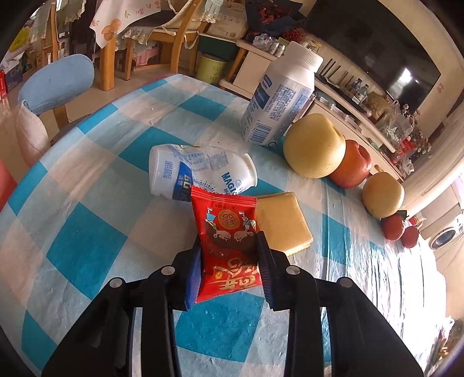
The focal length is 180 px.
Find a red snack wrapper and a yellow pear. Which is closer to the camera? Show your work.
Red snack wrapper: pixel (229, 240), depth ≈ 10.6 cm
Yellow pear: pixel (314, 145), depth ≈ 17.4 cm
Comparison: 10.6 < 17.4
Closer to the camera: red snack wrapper
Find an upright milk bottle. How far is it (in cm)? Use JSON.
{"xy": [278, 96], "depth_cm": 15.9}
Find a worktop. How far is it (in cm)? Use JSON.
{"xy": [87, 237], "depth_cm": 9.4}
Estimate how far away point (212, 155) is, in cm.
15.3
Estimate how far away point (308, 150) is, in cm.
17.9
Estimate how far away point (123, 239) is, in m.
0.106
